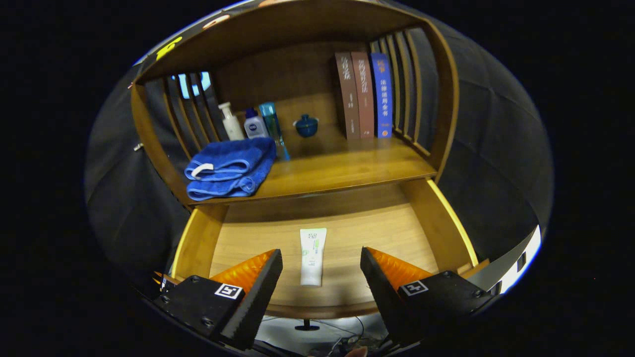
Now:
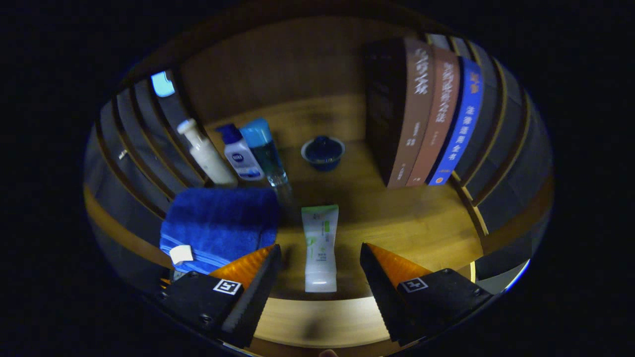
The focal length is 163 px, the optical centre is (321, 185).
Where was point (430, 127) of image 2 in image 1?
[360, 95]
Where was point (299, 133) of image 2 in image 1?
[292, 119]
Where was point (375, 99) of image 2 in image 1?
[336, 92]
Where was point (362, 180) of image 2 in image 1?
[331, 139]
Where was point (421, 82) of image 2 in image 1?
[346, 73]
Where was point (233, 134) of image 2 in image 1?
[252, 112]
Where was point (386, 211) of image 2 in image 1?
[345, 149]
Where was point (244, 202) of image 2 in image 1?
[255, 141]
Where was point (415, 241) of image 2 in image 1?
[366, 160]
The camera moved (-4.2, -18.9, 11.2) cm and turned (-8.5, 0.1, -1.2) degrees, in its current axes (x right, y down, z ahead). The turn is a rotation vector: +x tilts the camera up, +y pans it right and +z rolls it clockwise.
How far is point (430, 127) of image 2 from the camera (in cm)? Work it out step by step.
Same point in image 1: (360, 95)
Lens distortion: too large to triangulate
Depth by eye ≈ 15.2 cm
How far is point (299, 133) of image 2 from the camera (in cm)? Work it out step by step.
Same point in image 1: (292, 119)
Lens distortion: too large to triangulate
Depth by eye ≈ 33.7 cm
